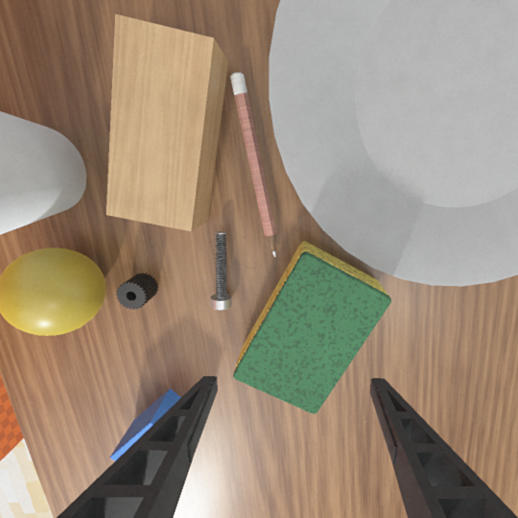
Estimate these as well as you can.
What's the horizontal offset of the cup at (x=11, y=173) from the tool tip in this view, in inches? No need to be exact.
5 inches left
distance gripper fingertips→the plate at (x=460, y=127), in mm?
About 195 millimeters
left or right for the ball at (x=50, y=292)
Left
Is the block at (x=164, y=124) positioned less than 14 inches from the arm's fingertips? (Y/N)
Y
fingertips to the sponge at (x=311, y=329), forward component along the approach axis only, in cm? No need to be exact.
About 9 centimeters
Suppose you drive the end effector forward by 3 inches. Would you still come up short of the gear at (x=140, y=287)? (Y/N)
Y
